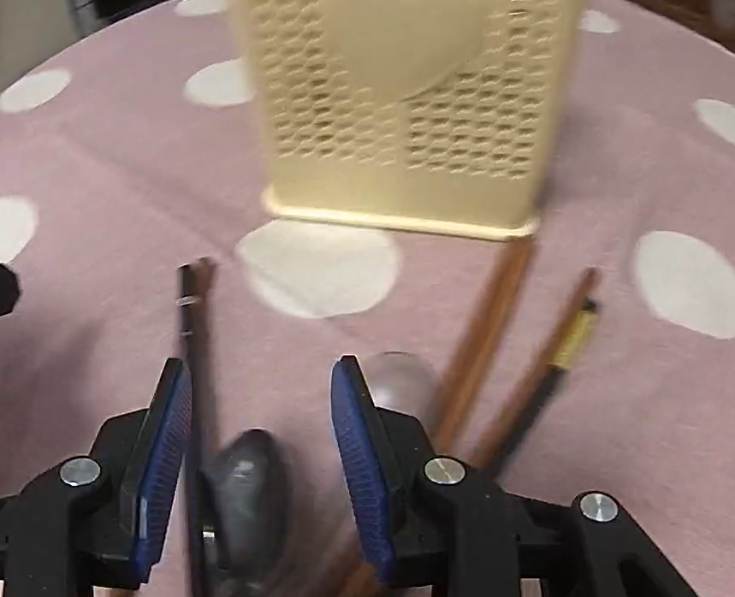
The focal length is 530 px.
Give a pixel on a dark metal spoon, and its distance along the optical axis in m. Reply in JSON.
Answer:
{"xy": [251, 499], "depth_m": 0.145}

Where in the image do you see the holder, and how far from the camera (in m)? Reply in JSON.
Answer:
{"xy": [402, 44], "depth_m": 0.172}

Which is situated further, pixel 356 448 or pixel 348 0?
pixel 348 0

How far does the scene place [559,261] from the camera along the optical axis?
232 mm

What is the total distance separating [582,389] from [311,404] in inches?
4.09

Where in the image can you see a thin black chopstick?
[197,413]

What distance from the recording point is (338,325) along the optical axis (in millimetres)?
210

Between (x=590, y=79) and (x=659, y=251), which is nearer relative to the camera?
(x=659, y=251)

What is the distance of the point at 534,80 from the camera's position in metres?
0.179

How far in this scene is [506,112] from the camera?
192 mm

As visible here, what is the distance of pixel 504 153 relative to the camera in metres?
0.207

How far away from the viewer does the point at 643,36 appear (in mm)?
411

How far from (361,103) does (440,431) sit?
127 mm

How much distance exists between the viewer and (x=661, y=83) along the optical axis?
351mm

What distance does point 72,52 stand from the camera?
39.7cm

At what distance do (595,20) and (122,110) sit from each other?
435 millimetres

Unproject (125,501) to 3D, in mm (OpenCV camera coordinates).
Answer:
(-34, 31, 68)

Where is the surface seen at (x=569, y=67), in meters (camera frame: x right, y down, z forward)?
(0.079, -0.082, 0.173)

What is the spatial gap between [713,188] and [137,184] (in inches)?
13.58

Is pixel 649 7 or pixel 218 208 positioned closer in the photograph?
pixel 218 208
